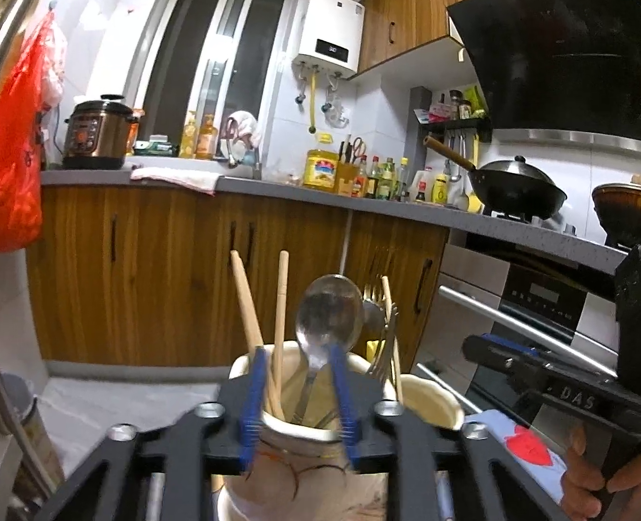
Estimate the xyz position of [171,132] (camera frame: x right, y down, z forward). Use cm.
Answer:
(-78.3, -70.9, 133.4)

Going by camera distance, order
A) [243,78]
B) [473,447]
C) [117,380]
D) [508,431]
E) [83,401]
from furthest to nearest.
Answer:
[243,78]
[117,380]
[83,401]
[508,431]
[473,447]

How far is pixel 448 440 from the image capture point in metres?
0.071

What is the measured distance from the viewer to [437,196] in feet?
4.344

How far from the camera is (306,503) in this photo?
10.2 centimetres

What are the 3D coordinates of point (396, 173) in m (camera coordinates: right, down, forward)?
(0.389, -0.442, 1.419)

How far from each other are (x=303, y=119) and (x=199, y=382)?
139.9 cm

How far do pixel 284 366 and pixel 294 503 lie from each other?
0.080 m

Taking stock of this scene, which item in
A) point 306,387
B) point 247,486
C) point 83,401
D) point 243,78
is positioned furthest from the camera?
point 243,78

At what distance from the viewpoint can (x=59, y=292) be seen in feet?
2.303

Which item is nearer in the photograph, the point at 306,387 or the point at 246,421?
the point at 246,421

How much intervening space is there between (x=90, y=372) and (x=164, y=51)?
1.685 m

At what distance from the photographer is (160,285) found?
2.860ft

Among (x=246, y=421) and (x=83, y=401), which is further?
(x=83, y=401)

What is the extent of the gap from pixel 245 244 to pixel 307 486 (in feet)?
3.014

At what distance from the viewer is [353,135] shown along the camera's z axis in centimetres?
158.2

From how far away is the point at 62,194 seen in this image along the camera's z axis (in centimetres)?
64.7

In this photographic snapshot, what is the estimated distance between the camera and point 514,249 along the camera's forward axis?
0.615 meters

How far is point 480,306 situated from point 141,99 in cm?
175.4

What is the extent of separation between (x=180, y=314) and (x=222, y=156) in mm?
883

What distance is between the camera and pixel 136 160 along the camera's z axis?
116.7cm

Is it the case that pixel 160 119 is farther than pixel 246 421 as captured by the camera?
Yes

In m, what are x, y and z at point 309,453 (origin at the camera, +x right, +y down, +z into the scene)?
(-0.003, 0.079, 0.102)
